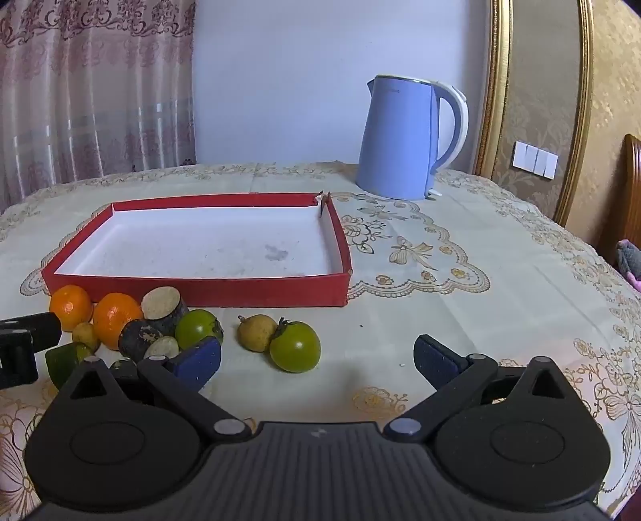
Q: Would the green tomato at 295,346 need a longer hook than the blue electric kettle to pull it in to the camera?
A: no
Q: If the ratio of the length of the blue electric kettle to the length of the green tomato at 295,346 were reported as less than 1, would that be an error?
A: yes
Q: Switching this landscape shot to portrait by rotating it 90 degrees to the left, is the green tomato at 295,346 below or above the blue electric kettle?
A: below
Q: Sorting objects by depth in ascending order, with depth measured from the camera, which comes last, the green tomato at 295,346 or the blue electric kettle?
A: the blue electric kettle
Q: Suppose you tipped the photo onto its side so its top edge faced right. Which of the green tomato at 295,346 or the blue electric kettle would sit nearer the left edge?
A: the green tomato
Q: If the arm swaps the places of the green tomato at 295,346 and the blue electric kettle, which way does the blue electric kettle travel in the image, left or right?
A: left
